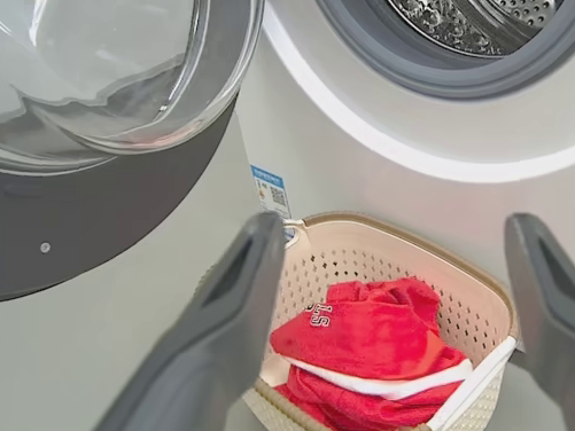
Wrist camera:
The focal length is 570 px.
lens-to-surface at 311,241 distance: 654 millimetres
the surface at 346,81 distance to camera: 576 millimetres
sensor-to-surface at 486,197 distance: 511 millimetres
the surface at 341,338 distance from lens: 530 millimetres
